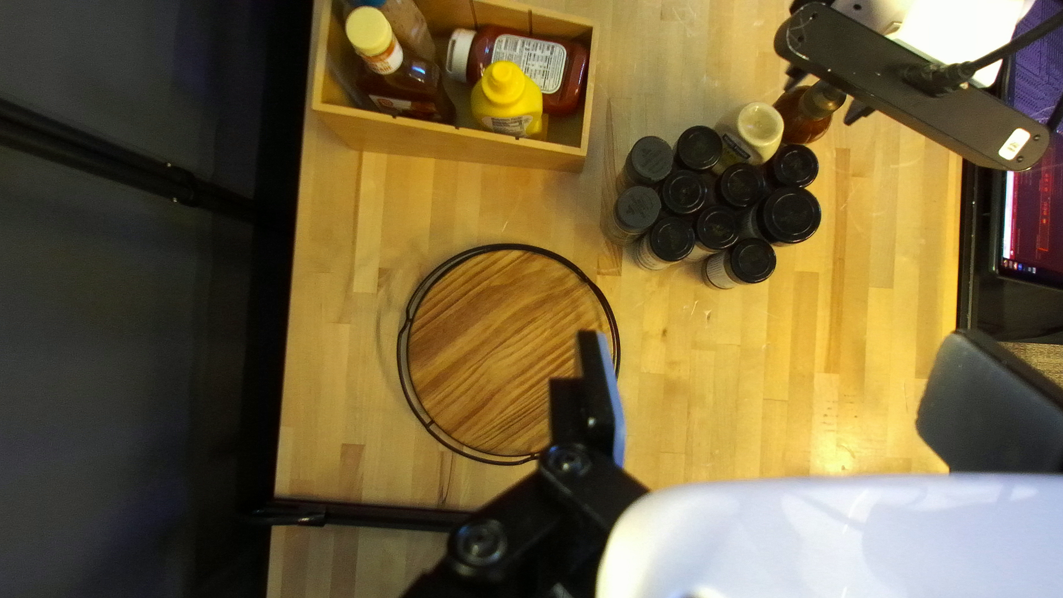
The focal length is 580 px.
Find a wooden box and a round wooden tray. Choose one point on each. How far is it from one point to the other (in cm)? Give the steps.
Wooden box: at (374, 132), depth: about 60.6 cm
Round wooden tray: at (504, 304), depth: about 64.8 cm
Gap across the image: about 22.3 cm
Depth gap = 64.8 - 60.6 = 4.2 cm
Distance = sqrt(gap across the image^2 + depth gap^2) = sqrt(22.3^2 + 4.2^2) = 22.7 cm
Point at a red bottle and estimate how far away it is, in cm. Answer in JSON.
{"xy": [551, 61], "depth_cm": 61.6}
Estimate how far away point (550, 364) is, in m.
0.65
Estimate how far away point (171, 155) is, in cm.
70.4
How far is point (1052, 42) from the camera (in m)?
0.68
